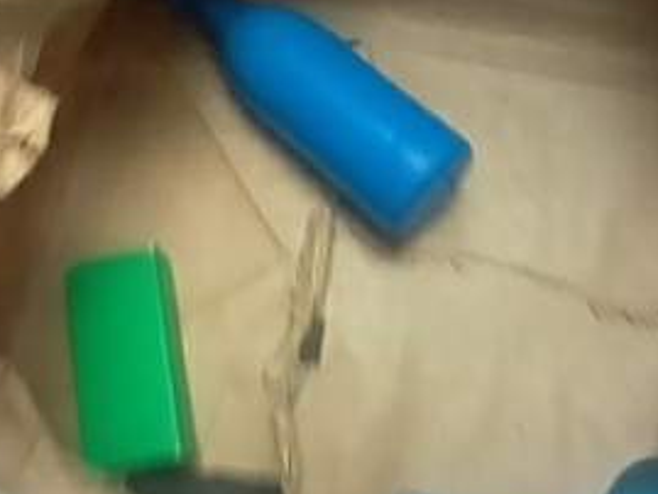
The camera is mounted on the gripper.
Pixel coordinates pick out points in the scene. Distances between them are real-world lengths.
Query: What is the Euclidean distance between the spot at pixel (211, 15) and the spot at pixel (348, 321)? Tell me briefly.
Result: About 107 mm, straight-line.
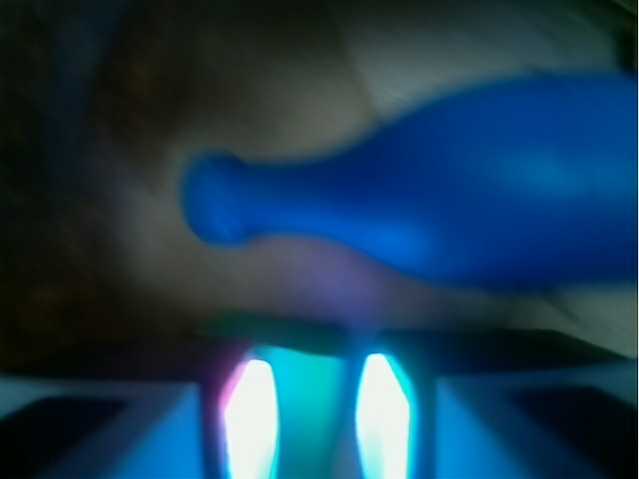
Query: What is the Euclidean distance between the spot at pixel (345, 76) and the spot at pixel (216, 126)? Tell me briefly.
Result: About 36 mm, straight-line.
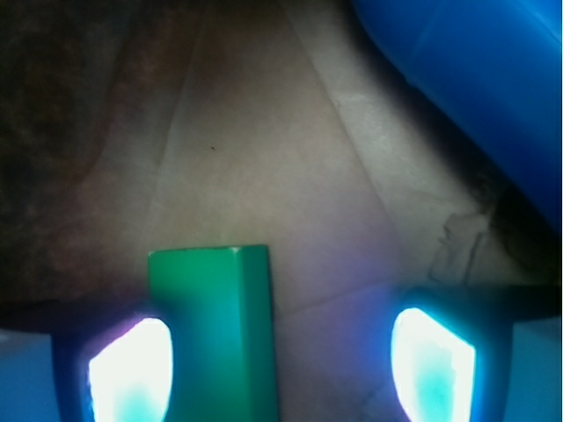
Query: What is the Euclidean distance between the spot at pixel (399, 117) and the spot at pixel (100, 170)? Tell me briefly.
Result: About 98 mm, straight-line.
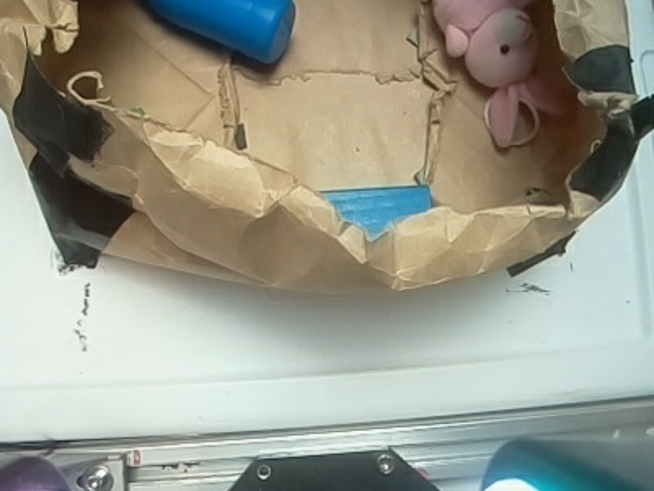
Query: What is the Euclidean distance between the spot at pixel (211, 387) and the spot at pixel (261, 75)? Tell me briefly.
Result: About 174 mm, straight-line.
